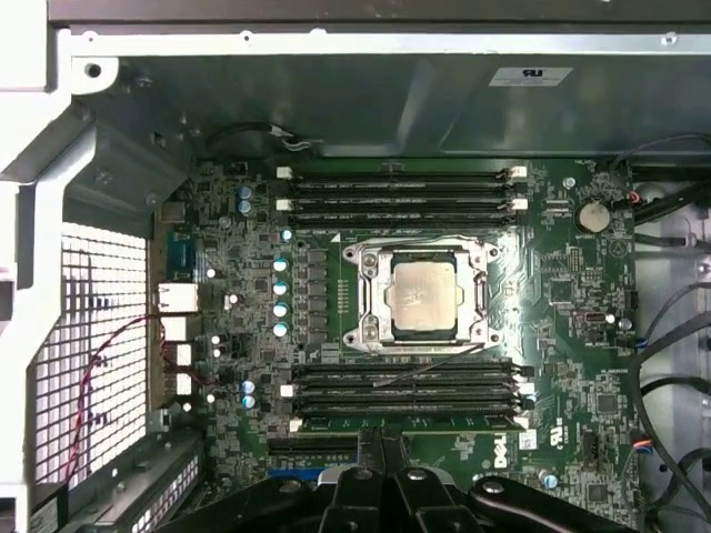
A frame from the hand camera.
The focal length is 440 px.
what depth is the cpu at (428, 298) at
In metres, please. Roughly 0.281 m.
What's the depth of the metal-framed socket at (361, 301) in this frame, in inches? Roughly 11.2 in.
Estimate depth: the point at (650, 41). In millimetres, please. Roughly 142 mm.
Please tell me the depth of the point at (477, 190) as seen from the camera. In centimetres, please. Roughly 28.8 cm.
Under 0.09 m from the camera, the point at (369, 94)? No.
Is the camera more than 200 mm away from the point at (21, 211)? No.
